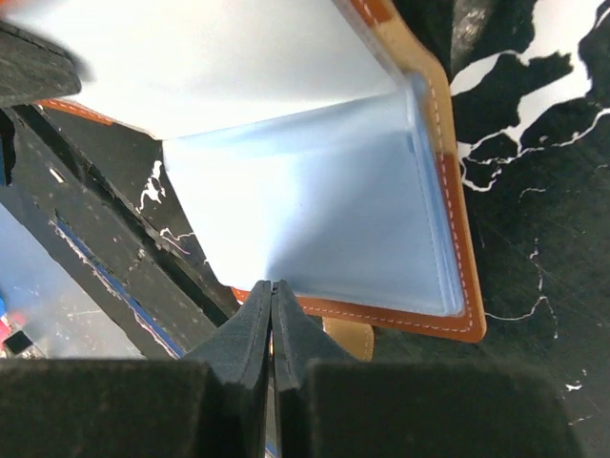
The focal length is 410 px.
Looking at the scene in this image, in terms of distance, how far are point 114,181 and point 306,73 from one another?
5.54 inches

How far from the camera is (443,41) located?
9.3 cm

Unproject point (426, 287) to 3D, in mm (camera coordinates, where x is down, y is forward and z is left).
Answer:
(16, 118, -34)

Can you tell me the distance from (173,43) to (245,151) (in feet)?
0.132

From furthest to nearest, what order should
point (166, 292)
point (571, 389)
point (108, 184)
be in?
point (166, 292), point (108, 184), point (571, 389)

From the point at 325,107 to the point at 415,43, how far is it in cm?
2.7

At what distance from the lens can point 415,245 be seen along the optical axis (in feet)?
0.371

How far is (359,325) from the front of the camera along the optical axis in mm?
151

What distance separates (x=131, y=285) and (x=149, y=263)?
3.8 cm

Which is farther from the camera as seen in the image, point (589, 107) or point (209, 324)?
point (209, 324)

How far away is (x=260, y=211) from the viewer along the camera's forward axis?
0.138 m

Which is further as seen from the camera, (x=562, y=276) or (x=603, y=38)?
(x=562, y=276)

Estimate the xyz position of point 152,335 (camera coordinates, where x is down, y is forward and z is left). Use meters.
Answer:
(0.077, 0.290, 0.110)

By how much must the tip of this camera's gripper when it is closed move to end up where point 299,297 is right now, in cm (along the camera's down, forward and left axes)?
(0.5, 0.4, -1.0)

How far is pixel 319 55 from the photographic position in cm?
9.5

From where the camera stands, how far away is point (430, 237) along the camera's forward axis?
110 millimetres

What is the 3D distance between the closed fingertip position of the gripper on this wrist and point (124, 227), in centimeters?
12.8

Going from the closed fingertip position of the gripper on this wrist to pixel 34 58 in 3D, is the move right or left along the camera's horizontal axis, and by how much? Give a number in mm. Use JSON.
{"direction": "left", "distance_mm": 50}

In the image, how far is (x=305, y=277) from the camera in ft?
0.468

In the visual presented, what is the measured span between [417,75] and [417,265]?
5.0 cm

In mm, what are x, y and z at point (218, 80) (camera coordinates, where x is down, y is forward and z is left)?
(-40, 111, 23)

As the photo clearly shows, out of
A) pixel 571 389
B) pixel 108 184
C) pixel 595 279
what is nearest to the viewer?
pixel 595 279

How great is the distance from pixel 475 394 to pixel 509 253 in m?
0.089

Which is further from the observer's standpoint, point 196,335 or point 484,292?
point 196,335

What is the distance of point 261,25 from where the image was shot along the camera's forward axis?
9.0 cm

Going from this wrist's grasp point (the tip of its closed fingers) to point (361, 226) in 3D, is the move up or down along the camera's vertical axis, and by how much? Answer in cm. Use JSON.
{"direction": "up", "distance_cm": 2.1}

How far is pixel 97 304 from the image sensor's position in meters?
0.314
